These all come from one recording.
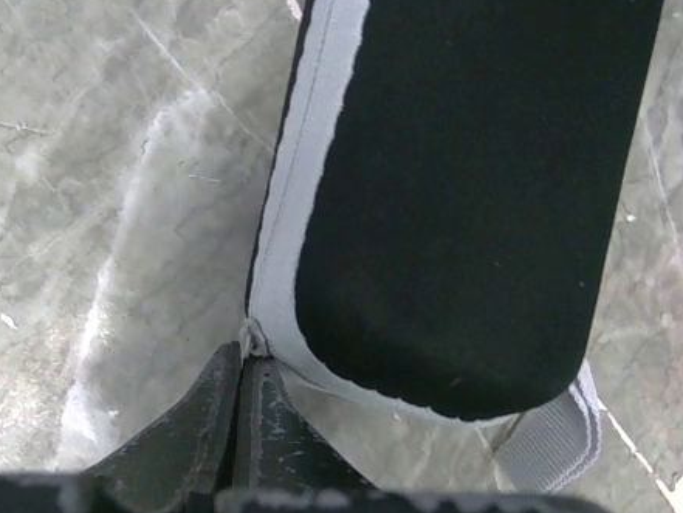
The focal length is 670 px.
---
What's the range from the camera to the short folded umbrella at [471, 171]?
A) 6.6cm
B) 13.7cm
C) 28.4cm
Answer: B) 13.7cm
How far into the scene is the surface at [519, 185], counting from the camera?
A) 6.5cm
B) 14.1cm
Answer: B) 14.1cm
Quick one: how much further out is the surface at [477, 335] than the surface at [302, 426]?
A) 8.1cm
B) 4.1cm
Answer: B) 4.1cm
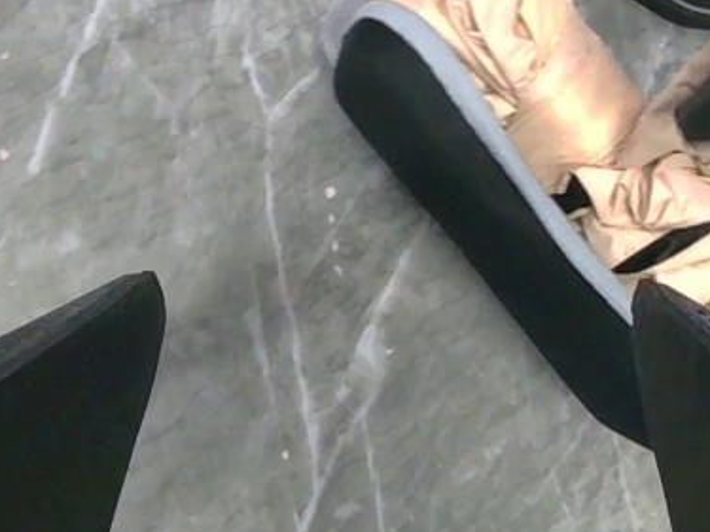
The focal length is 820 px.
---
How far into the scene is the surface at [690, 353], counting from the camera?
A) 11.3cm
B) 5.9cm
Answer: A) 11.3cm
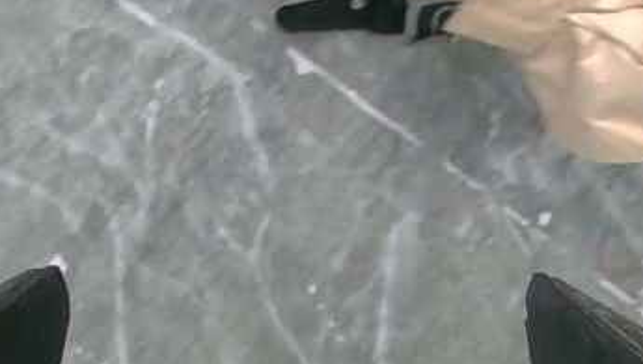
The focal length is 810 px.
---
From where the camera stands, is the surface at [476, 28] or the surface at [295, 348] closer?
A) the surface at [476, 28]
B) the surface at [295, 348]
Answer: A) the surface at [476, 28]
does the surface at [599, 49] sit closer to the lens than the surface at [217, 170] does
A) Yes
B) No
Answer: A) Yes
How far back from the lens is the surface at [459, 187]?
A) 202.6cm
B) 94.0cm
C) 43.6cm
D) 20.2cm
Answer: C) 43.6cm
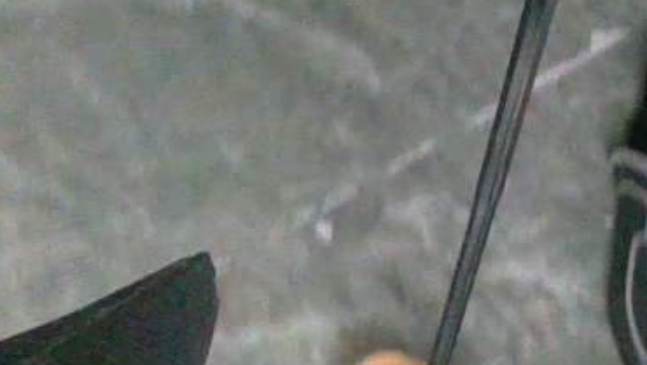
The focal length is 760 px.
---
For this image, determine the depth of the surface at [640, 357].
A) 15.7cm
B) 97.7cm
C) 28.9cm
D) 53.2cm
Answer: C) 28.9cm
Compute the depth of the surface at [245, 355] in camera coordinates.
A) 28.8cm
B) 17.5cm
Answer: A) 28.8cm
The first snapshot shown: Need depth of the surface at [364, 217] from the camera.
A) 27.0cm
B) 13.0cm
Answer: B) 13.0cm
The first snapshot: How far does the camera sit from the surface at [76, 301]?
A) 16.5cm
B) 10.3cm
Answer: A) 16.5cm
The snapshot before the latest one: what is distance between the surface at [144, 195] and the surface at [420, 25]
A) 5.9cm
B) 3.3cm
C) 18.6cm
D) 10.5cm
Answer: C) 18.6cm
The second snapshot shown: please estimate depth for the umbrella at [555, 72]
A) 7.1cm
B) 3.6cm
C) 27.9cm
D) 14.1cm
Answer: C) 27.9cm
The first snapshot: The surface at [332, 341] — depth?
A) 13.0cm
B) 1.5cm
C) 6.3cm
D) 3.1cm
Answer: A) 13.0cm
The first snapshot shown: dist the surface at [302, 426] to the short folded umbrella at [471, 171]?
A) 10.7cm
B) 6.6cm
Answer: B) 6.6cm
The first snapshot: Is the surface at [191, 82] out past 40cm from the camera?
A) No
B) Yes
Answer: A) No
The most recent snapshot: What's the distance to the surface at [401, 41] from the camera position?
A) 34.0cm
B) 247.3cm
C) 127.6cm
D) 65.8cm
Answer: A) 34.0cm
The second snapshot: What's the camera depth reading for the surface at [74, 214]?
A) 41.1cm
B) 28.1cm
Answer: B) 28.1cm
